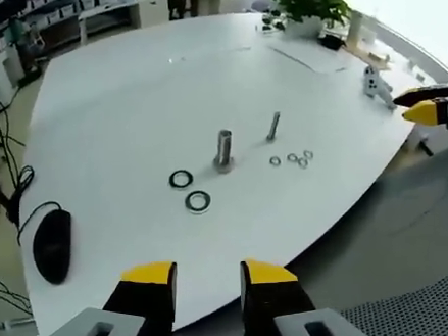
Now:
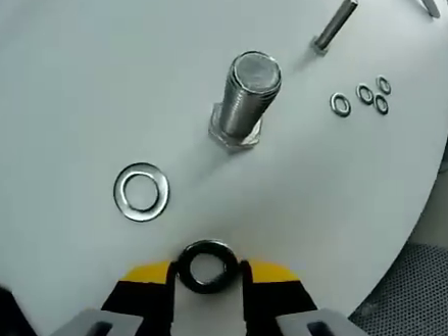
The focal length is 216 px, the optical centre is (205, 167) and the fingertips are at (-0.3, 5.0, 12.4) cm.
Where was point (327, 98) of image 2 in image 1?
[268, 158]
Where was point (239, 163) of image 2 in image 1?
[222, 177]
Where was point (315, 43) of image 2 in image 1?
[267, 137]
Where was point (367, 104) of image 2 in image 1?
[293, 161]
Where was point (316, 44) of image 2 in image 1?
[268, 137]
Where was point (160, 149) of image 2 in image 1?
[189, 165]
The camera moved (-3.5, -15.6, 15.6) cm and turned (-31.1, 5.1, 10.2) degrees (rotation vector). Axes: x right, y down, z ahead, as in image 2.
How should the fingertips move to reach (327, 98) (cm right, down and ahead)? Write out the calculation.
Match in image 1: (268, 158)
Lens distortion: too large to triangulate
Estimated depth ≈ 13.6 cm
Right of the camera ≈ 9.0 cm
Down from the camera ≈ -5.1 cm
From the fingertips = (right, down, depth) - fingertips = (9.0, -5.1, 13.6) - (-0.3, 5.0, 12.4) = (9.3, -10.1, 1.2) cm
Would closing now pinch that exact spot? no
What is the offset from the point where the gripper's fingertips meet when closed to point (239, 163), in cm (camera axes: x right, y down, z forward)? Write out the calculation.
Match in image 1: (222, 177)
Lens distortion: small
With the camera's turn undone = (222, 177) rotated by (31.1, -5.1, -10.2) degrees = (193, 49)
Disparity in y = 49 - 163 = -114 px
Pixels from centre = 49 - 167 = -118 px
Depth = (focal length × move down - pixels from centre × move ahead) / disparity = (216 × (-15.6) - (-118) × 15.6) / (-114) = (-3369.6 - (-1840.8)) / (-114) = -1528.8 / (-114) = 13.4 cm
Right of the camera = (x - centre x) × depth / focal length = (239 - 205) × 13.4 / 216 = 2.1 cm
Down from the camera = (y - centre y) × depth / focal length = (163 - 167) × 13.4 / 216 = -0.2 cm
From the fingertips = (right, down, depth) - fingertips = (2.1, -0.2, 13.4) - (-0.3, 5.0, 12.4) = (2.4, -5.2, 1.0) cm
Would closing now pinch that exact spot? no
